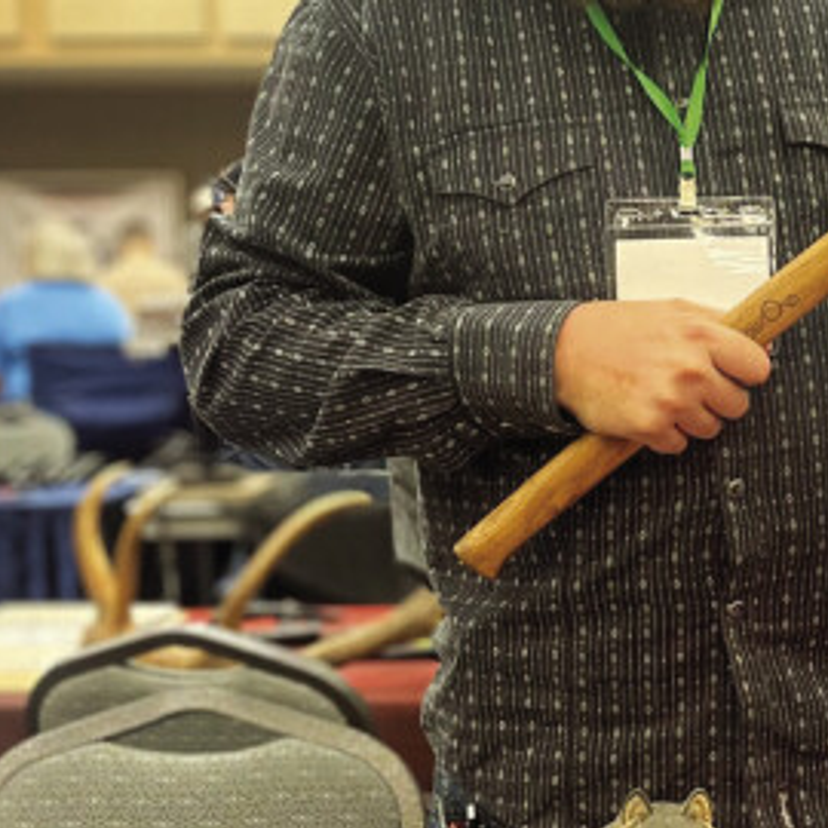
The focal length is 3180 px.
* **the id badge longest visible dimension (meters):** 0.1
